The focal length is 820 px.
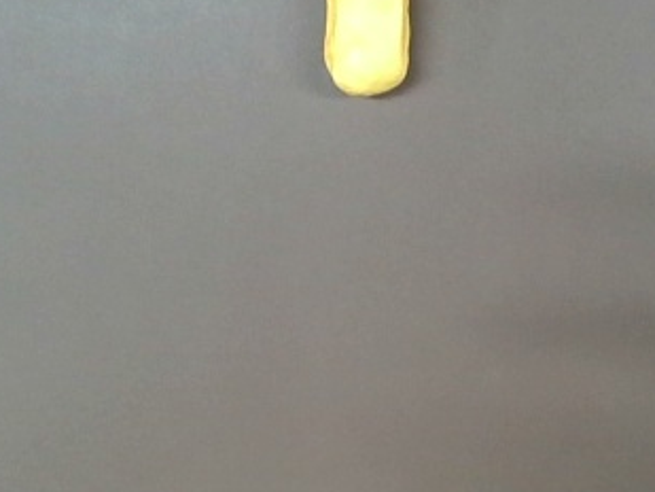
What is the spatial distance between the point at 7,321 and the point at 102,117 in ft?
0.593

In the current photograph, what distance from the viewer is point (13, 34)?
61.9 cm

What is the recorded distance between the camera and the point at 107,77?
0.616 m

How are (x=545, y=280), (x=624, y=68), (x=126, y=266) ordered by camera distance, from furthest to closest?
1. (x=126, y=266)
2. (x=545, y=280)
3. (x=624, y=68)

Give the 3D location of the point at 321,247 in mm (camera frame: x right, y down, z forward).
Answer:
(-4, 1, 620)

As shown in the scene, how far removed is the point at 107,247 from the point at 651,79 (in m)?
0.417

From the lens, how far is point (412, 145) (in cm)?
59.6

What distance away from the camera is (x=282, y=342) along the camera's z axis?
639mm

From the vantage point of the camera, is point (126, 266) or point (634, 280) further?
point (126, 266)

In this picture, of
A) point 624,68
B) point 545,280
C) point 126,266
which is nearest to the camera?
point 624,68

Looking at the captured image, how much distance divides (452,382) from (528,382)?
0.059m

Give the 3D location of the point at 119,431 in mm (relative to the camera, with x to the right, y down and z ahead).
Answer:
(-166, 150, 675)

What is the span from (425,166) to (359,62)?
9.5cm

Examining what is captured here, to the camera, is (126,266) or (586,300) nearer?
(586,300)

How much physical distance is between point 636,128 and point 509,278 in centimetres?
14.1

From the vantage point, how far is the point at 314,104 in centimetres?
60.0

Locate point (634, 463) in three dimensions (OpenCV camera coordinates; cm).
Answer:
(24.3, 17.2, 61.9)

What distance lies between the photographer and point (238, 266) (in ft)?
2.072

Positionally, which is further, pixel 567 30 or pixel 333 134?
pixel 333 134

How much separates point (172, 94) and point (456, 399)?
0.310 metres

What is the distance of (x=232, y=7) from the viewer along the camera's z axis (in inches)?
23.45

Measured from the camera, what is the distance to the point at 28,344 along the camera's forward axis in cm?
67.0

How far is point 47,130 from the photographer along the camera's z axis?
631 mm
